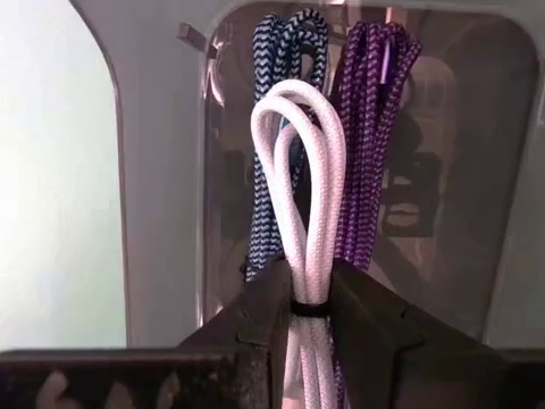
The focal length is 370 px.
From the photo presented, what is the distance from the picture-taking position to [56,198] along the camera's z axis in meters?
0.149

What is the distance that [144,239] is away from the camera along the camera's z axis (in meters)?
0.151

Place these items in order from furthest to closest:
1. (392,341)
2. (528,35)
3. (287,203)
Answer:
(528,35)
(287,203)
(392,341)

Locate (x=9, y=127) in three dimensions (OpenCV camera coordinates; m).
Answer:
(-0.103, -0.030, 0.143)

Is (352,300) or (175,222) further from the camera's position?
(175,222)

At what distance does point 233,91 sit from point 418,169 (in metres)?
0.075

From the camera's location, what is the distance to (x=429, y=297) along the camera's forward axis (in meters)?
0.150

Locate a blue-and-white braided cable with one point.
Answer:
[262,213]

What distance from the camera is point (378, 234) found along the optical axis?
145mm

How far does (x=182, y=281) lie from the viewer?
15.5 cm

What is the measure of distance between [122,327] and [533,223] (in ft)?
0.575

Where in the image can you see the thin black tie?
(305, 307)

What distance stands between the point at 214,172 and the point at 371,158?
0.061m

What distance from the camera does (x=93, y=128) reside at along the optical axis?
142mm

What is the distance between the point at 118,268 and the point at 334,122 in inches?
4.43

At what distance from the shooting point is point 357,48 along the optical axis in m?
0.108

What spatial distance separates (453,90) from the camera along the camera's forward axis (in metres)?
0.131

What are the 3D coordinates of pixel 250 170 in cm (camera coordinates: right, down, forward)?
(-0.8, -1.3, 14.2)

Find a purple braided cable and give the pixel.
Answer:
(370, 135)

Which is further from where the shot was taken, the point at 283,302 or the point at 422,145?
the point at 422,145
